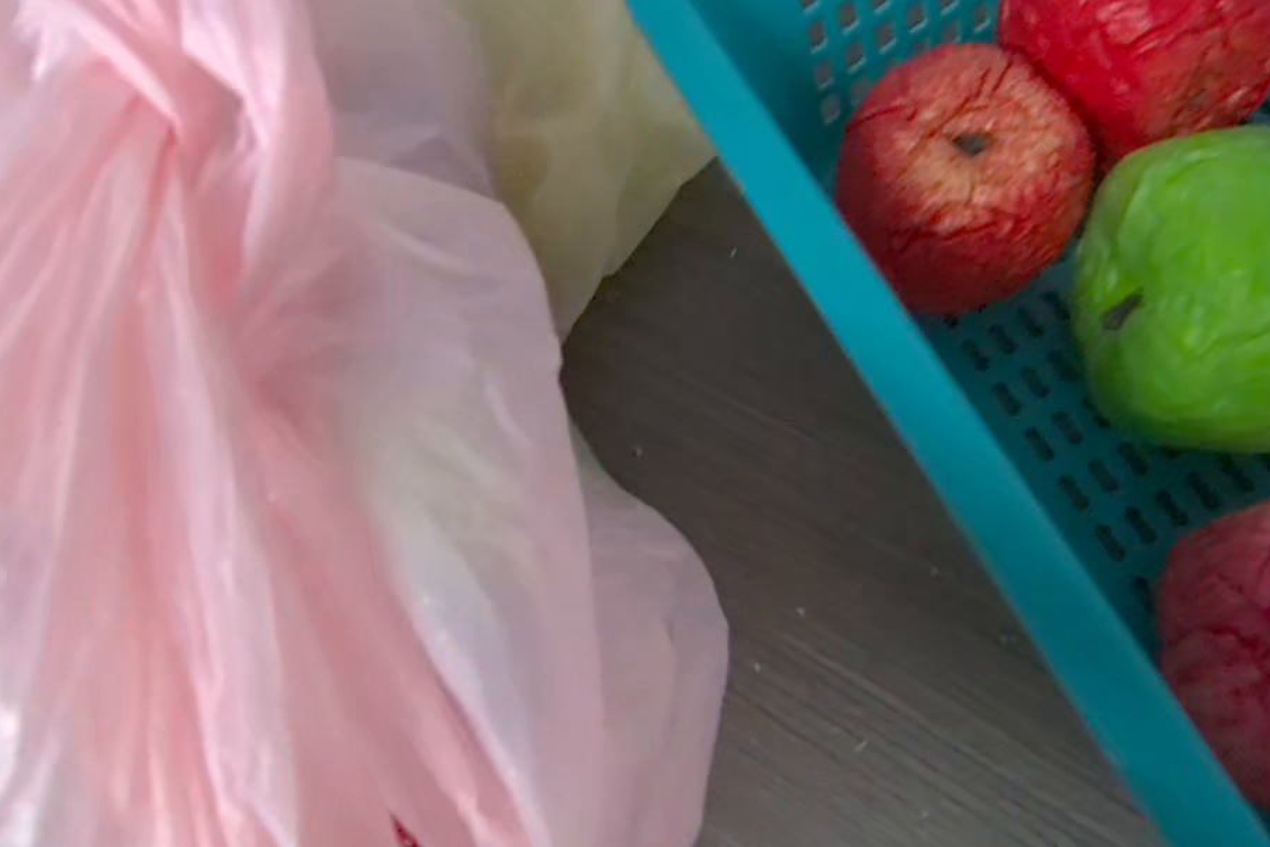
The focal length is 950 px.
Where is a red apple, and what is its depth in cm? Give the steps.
Location: (969, 155)
Edge pixels: (892, 70), (1037, 274)
Span in pixels = √((1037 − 892)² + (274 − 70)²) = 250 px
True span ≈ 6.3 cm
Distance from the camera = focal length × true span / span in pixels = 950 × 6.3 / 250 = 23.9 cm
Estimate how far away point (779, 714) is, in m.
0.27
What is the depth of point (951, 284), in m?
0.25
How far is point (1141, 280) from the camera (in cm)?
21.5
